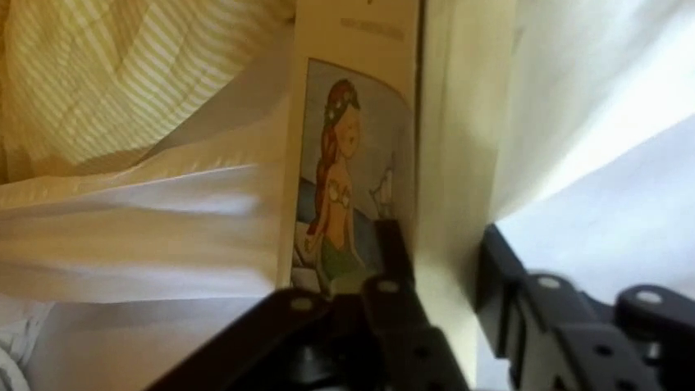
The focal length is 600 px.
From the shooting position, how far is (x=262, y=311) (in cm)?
11.7

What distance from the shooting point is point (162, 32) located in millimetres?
293

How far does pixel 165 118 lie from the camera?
32.6cm

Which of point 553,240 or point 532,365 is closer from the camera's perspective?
point 532,365

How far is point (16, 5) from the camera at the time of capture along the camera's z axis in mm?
347

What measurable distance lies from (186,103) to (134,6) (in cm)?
5.4

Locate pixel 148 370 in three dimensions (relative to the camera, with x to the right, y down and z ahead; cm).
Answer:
(-14.3, 12.6, 42.9)

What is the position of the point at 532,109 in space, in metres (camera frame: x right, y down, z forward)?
(0.054, -0.025, 0.177)

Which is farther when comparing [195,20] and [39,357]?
[39,357]

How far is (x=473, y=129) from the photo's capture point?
0.134 meters

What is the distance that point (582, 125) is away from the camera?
6.88 inches

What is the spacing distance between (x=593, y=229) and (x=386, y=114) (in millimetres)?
89

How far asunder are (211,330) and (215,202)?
8.9 centimetres

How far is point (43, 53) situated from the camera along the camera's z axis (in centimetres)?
34.8

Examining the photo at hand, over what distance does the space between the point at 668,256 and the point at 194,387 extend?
0.489 ft

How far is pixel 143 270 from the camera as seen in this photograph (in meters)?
0.381

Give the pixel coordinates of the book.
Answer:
[358, 43]

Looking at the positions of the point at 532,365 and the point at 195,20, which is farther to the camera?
the point at 195,20
